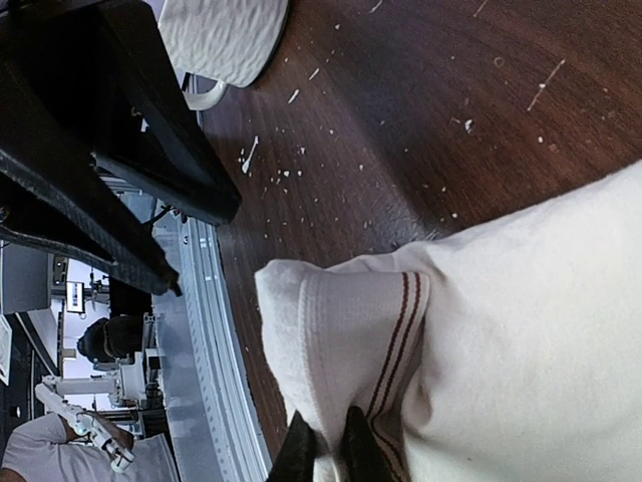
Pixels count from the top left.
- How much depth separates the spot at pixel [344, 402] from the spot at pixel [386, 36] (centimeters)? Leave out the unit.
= 3.9
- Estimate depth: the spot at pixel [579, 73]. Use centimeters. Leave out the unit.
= 6.2
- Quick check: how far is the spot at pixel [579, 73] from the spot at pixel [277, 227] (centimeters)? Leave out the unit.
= 16.6
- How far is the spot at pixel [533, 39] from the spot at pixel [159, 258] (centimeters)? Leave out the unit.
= 12.1
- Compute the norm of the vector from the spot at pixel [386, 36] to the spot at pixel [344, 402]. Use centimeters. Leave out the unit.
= 13.5
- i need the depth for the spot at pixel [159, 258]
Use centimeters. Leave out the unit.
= 8.6
